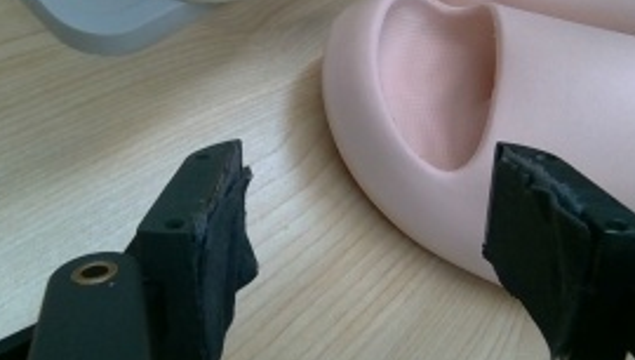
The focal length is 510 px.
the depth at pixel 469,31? Approximately 21 centimetres
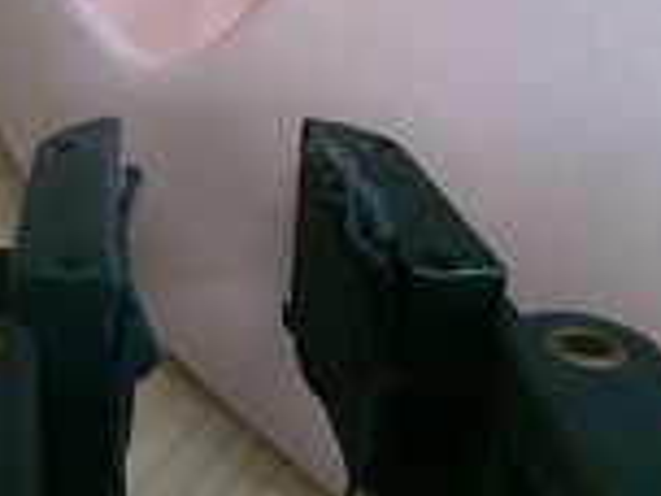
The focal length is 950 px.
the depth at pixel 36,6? Approximately 12 centimetres
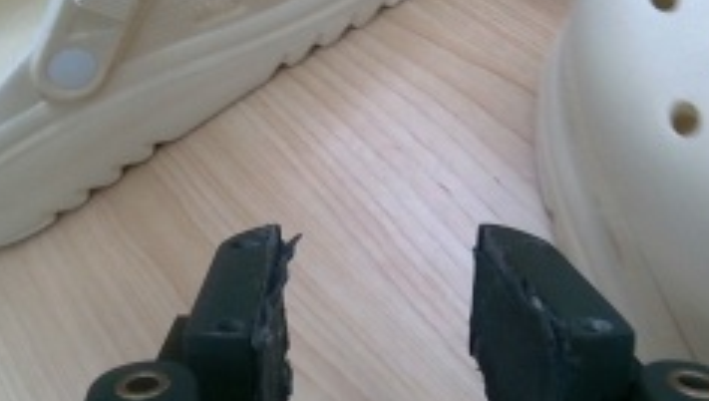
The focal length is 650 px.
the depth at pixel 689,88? Approximately 14 centimetres
